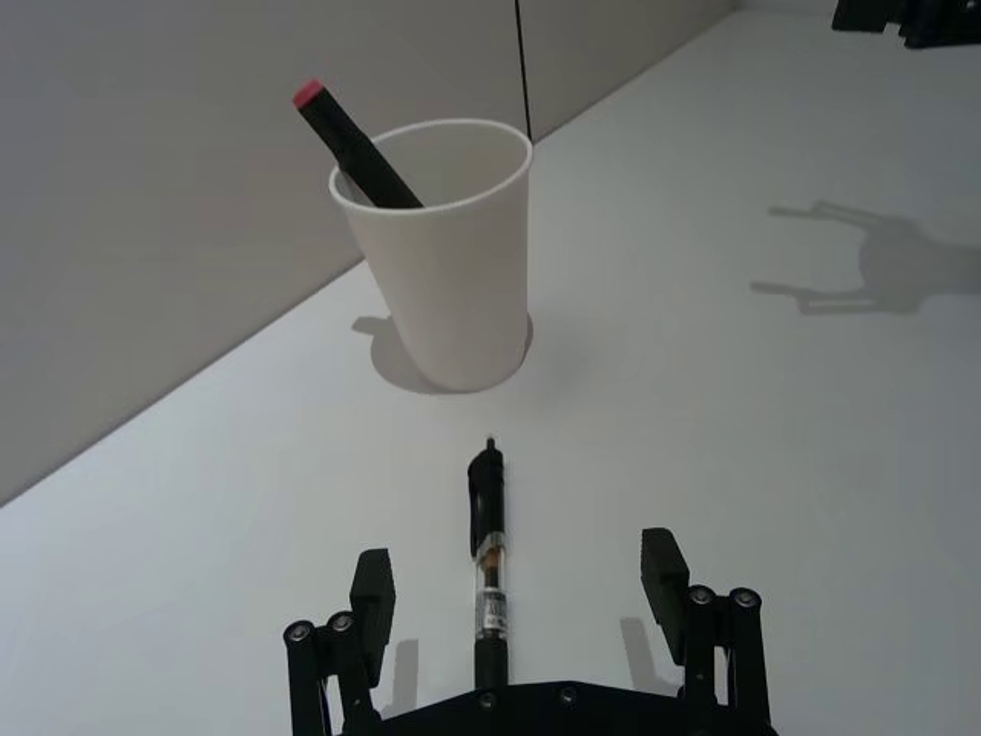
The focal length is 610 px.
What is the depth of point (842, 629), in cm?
21.7
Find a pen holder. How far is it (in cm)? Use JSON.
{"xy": [443, 255], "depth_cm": 25.2}
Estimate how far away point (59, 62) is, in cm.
26.4
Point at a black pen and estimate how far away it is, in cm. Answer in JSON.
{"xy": [485, 554], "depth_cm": 24.4}
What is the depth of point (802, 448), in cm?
27.4
